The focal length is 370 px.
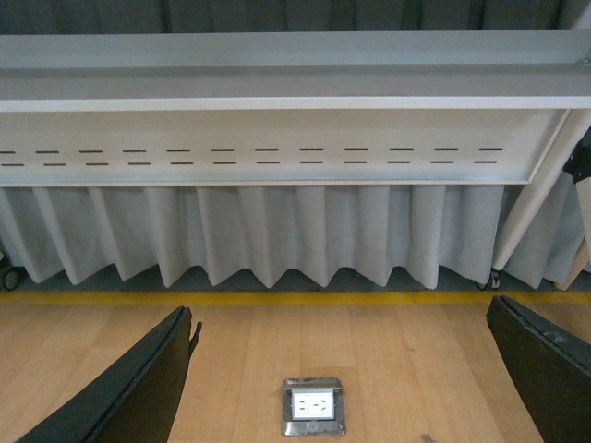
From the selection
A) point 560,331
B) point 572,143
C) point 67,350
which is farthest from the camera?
point 67,350

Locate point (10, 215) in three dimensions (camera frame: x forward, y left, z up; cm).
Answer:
(88.7, 69.5, 2.5)

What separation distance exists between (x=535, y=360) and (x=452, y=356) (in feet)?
2.596

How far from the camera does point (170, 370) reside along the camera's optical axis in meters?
0.085

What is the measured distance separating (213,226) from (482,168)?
62.0 centimetres

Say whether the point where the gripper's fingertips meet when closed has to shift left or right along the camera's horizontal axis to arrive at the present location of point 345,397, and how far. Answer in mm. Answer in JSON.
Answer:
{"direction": "right", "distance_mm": 89}

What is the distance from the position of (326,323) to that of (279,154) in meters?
0.400

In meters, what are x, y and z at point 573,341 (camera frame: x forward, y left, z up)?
(0.076, -0.058, -0.024)

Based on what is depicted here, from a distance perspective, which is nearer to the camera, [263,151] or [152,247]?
[263,151]

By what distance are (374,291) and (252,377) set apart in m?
0.379

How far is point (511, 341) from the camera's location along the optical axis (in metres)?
0.089

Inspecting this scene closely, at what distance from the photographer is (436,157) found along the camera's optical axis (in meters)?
0.758

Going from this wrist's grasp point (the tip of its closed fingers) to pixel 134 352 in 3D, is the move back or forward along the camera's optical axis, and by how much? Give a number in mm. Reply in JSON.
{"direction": "back", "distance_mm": 20}

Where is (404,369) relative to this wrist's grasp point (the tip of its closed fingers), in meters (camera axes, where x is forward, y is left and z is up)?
(0.655, -0.217, -0.275)

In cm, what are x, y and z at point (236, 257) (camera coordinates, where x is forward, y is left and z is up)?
(95.8, 15.3, -8.3)

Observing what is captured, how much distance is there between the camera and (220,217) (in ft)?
2.927

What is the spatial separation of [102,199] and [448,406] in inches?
33.76

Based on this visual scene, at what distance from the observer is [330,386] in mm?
710

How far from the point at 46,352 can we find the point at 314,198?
0.679 meters

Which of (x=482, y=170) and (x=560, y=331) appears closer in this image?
(x=560, y=331)

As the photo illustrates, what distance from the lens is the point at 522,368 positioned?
85 mm

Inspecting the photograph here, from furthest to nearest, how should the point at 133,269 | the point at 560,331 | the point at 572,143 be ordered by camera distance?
the point at 133,269
the point at 572,143
the point at 560,331

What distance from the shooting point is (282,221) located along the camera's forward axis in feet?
3.009

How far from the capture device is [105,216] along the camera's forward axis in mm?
890

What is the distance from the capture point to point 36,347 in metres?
0.805

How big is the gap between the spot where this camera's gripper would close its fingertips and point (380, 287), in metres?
0.895
